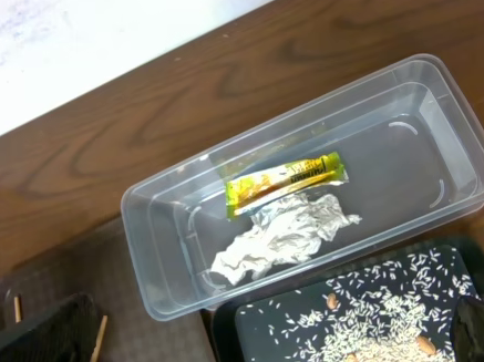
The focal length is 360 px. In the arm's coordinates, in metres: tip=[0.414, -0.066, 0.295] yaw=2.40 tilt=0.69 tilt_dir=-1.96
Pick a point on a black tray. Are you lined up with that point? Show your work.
Black tray: pixel (298, 293)
Where the gripper would land if lowered straight down: (349, 286)
Offset right in the image ≈ -0.054 m
Offset up in the image ≈ -0.009 m
Image right, in the arm's axes = (cos(yaw), sin(yaw)) = (cos(2.40), sin(2.40)) = (-0.737, 0.675)
Image up, in the arm's axes = (-sin(yaw), cos(yaw)) = (-0.675, -0.737)
Move = offset right × image right + offset up × image up = -0.054 × (-0.737, 0.675) + (-0.009) × (-0.675, -0.737) = (0.046, -0.030) m
Goal = tip + move = (0.414, -0.066) + (0.046, -0.030) = (0.460, -0.096) m
Length of the move = √(0.046² + (-0.030)²) = 0.055 m
Lined up (within 0.02 m)? 0.055 ≥ 0.02, so no
